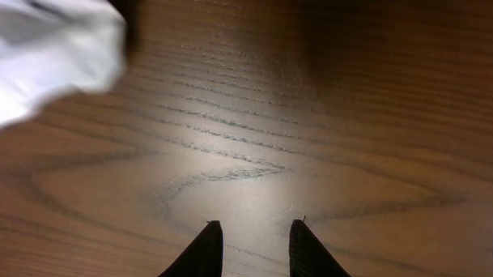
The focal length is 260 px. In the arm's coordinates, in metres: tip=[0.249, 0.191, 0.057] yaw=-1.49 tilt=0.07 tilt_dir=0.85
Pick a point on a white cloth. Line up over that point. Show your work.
White cloth: at (61, 35)
Where the gripper would land: (263, 159)
Gap right in the picture ≈ -0.110 m
Gap up in the picture ≈ 0.070 m
Picture right, in the arm's axes = (cos(yaw), sin(yaw)) = (cos(-1.49), sin(-1.49)) = (0.081, -0.997)
Picture up, in the arm's axes = (-sin(yaw), cos(yaw)) = (0.997, 0.081)
Move = gap right · picture right + gap up · picture up = -0.110 · (0.081, -0.997) + 0.070 · (0.997, 0.081) = (0.061, 0.115) m
Target = tip + move = (0.249, 0.191) + (0.061, 0.115) = (0.310, 0.306) m
Length of the move = √(0.061² + 0.115²) = 0.130 m
Lined up to begin with (within 0.02 m)? 0.130 ≥ 0.02, so no
